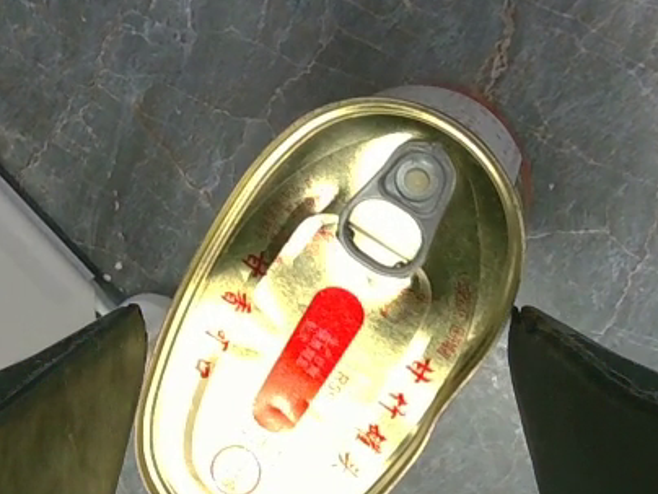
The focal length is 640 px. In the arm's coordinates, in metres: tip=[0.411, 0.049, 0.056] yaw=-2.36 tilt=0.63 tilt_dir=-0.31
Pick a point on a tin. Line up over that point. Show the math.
Tin: at (349, 289)
Going straight down, the gripper lands at: (332, 319)
Offset right in the picture ≈ 0.004 m
Offset up in the picture ≈ 0.009 m
Picture right, in the arm's axes = (cos(yaw), sin(yaw)) = (cos(-2.36), sin(-2.36)) = (-0.710, -0.704)
Picture up, in the arm's axes = (-sin(yaw), cos(yaw)) = (0.704, -0.710)
Move = offset right * picture right + offset up * picture up = 0.004 * (-0.710, -0.704) + 0.009 * (0.704, -0.710) = (0.003, -0.009) m
Goal = tip + move = (0.411, 0.049) + (0.003, -0.009) = (0.414, 0.040) m
Length of the move = sqrt(0.003^2 + (-0.009)^2) = 0.009 m
Lined up to begin with (within 0.02 m)? 0.009 < 0.02, so yes
